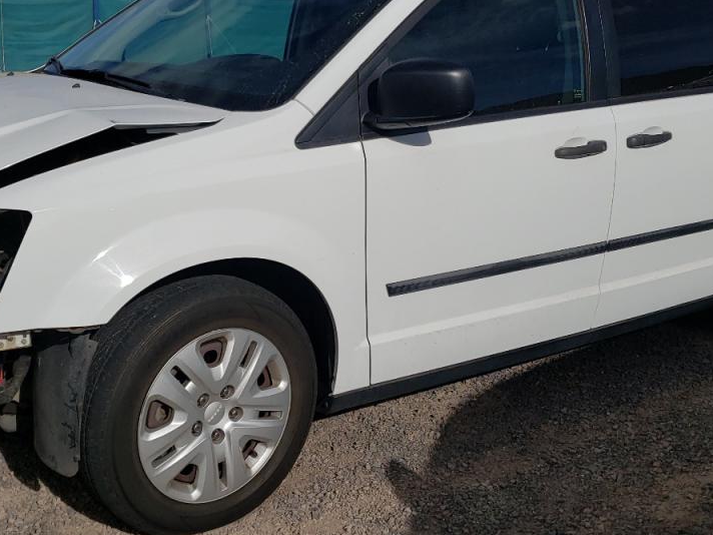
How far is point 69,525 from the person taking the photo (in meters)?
3.28

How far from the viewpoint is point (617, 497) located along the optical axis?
3570 mm

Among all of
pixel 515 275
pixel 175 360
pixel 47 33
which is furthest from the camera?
pixel 47 33

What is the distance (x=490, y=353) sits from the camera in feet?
12.5

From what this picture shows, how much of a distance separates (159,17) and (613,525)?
8.88 ft

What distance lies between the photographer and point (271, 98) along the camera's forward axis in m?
3.24

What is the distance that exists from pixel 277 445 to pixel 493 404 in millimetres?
1362

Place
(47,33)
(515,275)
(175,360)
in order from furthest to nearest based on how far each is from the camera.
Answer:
(47,33), (515,275), (175,360)

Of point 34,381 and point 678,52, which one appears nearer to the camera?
point 34,381

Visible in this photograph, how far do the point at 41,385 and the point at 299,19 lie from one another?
1638 millimetres

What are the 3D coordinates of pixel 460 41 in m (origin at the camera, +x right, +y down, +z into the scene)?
(0.37, -0.81, 3.54)

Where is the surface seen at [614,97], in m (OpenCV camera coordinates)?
(1.02, -0.68, 3.95)

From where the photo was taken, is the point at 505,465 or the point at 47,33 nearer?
the point at 505,465

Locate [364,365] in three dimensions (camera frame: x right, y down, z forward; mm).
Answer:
(26, 338, 3462)

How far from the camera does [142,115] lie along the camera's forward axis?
3.11 metres

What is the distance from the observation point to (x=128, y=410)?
291 centimetres

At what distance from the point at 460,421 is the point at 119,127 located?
1949mm

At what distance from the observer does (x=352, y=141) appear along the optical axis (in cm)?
325

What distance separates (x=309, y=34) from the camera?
3512 millimetres

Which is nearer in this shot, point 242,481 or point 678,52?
point 242,481

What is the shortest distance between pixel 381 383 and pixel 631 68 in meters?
1.66

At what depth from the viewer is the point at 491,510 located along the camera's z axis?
345cm

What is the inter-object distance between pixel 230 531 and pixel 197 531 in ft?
0.40
